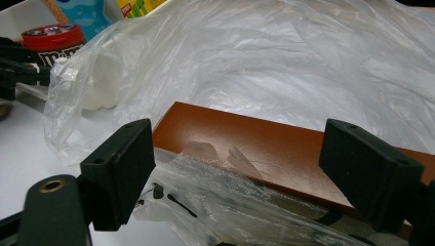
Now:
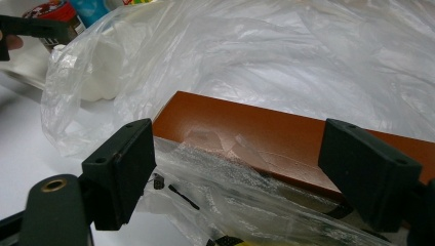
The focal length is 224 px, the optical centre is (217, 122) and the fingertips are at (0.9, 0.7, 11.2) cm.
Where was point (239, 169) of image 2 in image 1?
[234, 178]
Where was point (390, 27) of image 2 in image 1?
[377, 39]
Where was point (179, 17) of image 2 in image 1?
[176, 29]
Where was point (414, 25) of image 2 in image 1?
[399, 39]
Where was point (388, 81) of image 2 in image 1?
[377, 90]
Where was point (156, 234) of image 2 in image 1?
[156, 240]
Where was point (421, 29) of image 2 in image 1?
[404, 43]
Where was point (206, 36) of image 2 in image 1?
[203, 46]
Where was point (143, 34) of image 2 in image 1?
[141, 46]
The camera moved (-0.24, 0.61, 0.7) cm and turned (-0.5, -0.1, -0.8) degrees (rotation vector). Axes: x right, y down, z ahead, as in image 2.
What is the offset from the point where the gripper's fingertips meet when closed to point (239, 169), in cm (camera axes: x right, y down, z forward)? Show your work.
Match in image 1: (234, 178)
Lens distortion: small
With the camera's turn undone = (234, 178) rotated by (0.5, 0.1, 0.8) degrees = (234, 176)
Shift in y = 176 − 169 = 7 px, too small to triangulate
Depth by eye ≈ 12.8 cm
Right of the camera = (x − centre x) × depth ÷ focal length = (239 − 217) × 12.8 ÷ 224 = 1.3 cm
Down from the camera = (y − centre y) × depth ÷ focal length = (169 − 122) × 12.8 ÷ 224 = 2.7 cm
From the fingertips = (right, down, depth) − fingertips = (1.3, 2.7, 12.8) − (0.9, 0.7, 11.2) = (0.4, 2.0, 1.6) cm
Between the fingers? no
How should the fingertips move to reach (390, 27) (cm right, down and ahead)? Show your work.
Match in image 1: (377, 39)
Lens distortion: small
With the camera's turn undone = (377, 39) rotated by (0.5, 0.1, 0.8) degrees = (379, 39)
Shift in y = 39 − 27 = 12 px
Pixels from centre = 39 − 122 = -83 px
Depth = (focal length × move down − pixels from centre × move ahead) ÷ shift = (224 × 0.61 − (-83) × 0.7) ÷ 12 = (136.64 − (-58.1)) ÷ 12 = 194.74 ÷ 12 = 16.2 cm
Right of the camera ≈ 12.7 cm
Down from the camera ≈ -7.0 cm
From the fingertips = (right, down, depth) − fingertips = (12.7, -7.0, 16.2) − (0.9, 0.7, 11.2) = (11.8, -7.7, 5.0) cm
Between the fingers? no
